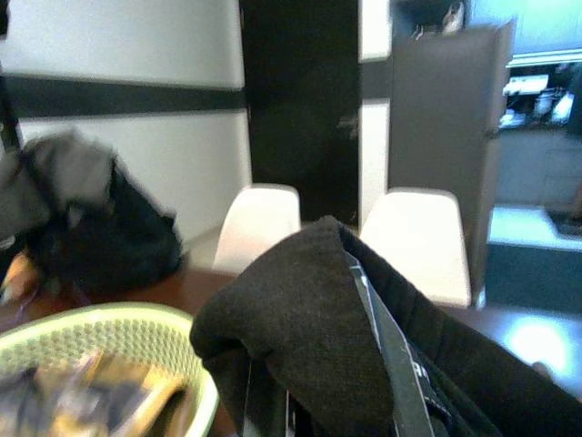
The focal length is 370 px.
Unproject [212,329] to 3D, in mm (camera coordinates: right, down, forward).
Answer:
(-20, 27, 91)

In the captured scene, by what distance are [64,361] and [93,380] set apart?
0.048m

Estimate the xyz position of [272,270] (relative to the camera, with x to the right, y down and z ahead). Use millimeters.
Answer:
(-5, 13, 87)

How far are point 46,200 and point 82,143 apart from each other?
0.394ft

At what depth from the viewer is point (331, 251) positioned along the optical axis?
3.27 inches

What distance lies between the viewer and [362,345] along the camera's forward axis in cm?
6.8

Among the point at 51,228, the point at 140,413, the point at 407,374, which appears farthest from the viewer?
the point at 51,228

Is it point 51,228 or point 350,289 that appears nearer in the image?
point 350,289

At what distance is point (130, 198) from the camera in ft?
2.308

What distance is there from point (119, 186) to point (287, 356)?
707 mm

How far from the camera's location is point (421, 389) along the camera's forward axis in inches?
2.59

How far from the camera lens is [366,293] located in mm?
77

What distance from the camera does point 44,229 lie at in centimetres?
69.2

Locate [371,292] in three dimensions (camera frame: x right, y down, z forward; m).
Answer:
(0.017, 0.016, 0.079)

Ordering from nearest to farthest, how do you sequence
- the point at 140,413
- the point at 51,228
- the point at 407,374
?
the point at 407,374 < the point at 140,413 < the point at 51,228

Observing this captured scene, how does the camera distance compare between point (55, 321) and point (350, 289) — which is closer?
point (350, 289)

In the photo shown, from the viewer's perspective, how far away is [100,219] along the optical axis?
70.1 cm

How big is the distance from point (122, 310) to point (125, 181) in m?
0.321

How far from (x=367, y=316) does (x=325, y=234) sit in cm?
2.2

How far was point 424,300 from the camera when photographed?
121 millimetres

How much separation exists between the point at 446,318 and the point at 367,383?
0.067m

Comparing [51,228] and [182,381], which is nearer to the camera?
[182,381]

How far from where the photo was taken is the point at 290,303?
0.077m
